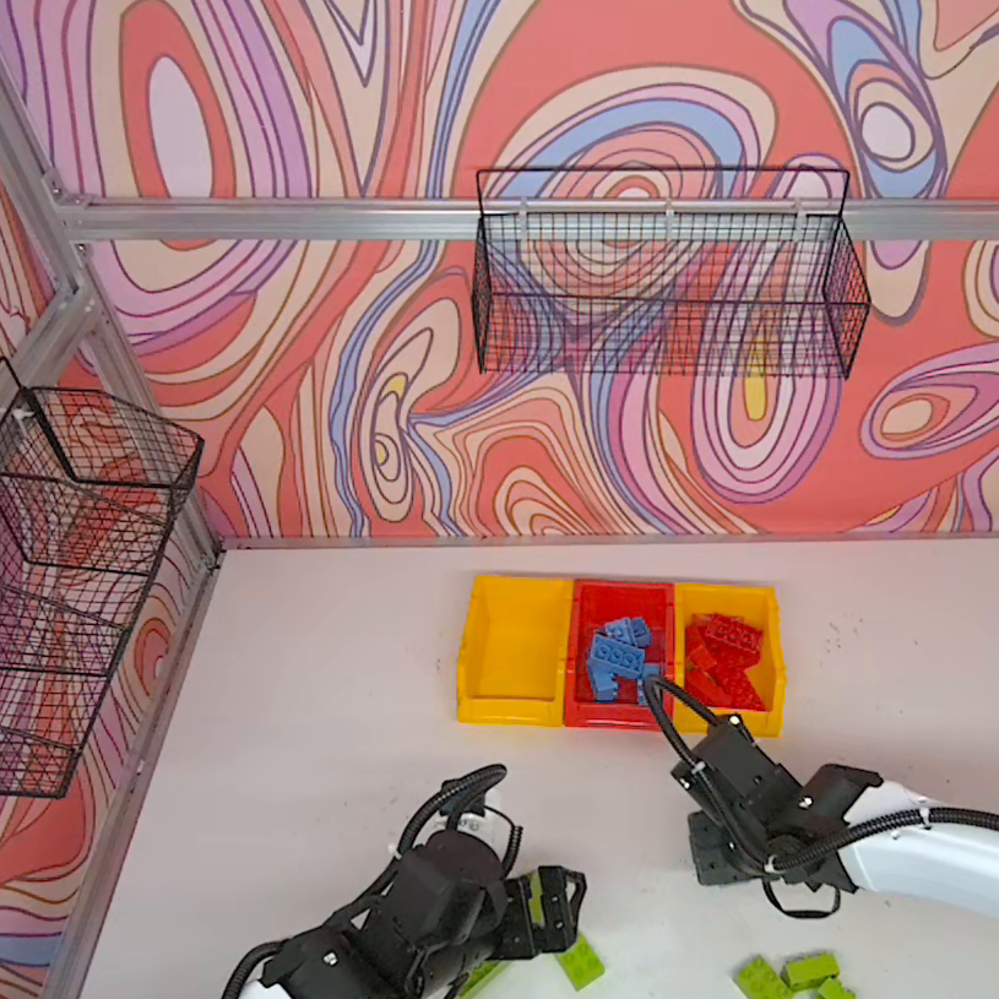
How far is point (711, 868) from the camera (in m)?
0.792
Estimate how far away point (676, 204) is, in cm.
93.1
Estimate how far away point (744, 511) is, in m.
1.266
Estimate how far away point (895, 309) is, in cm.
104.5
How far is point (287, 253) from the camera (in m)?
0.980
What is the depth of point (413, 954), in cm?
59.9
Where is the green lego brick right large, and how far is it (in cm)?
(759, 981), 84.4 cm
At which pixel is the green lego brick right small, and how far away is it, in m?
(799, 971), 0.847 m
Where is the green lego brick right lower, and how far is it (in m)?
(834, 998), 0.822 m
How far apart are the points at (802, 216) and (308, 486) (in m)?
0.712
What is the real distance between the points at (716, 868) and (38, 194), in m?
0.919
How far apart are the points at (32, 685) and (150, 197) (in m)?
0.513
